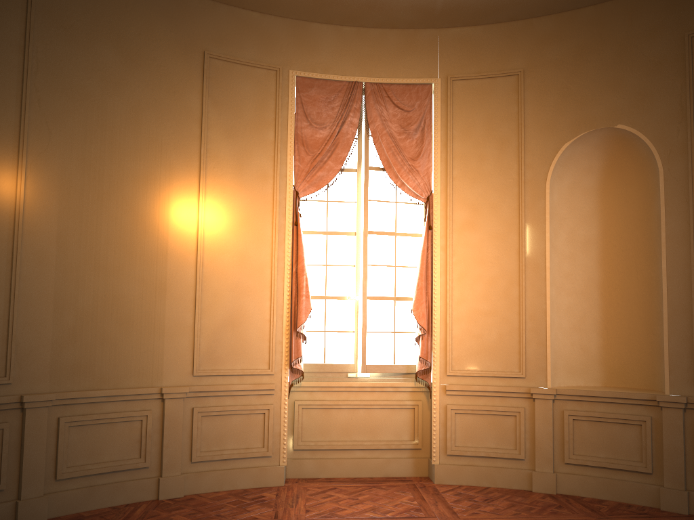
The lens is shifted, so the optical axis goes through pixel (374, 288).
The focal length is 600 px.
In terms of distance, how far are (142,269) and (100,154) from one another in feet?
3.11

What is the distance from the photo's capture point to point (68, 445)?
4420 millimetres

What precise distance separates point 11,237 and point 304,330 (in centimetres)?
237

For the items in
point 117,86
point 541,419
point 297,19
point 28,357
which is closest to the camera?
point 28,357

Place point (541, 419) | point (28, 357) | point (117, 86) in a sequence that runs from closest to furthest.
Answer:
point (28, 357) < point (117, 86) < point (541, 419)

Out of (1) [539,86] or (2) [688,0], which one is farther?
(1) [539,86]

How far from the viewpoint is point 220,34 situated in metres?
5.33

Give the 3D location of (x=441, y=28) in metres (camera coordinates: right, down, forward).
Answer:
(0.64, -2.48, 5.74)

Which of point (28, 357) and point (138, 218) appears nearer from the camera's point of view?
point (28, 357)

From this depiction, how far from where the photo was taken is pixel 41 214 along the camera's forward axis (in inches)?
171

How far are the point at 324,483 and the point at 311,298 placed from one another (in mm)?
1682

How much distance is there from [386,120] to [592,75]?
187 cm

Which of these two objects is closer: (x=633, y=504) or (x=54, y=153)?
(x=54, y=153)

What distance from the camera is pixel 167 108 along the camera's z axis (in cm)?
504

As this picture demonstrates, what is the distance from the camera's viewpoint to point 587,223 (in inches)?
220

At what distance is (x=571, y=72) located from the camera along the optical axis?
536cm

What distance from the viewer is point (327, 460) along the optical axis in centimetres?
558

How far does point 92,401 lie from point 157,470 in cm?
78

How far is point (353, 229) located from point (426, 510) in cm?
264

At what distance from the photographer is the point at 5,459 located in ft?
13.3

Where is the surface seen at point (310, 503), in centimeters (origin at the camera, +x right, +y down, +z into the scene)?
(-51, 170, 474)

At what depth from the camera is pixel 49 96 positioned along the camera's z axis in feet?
14.5

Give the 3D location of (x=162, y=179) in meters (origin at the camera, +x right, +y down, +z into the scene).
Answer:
(-1.76, -0.90, 4.98)
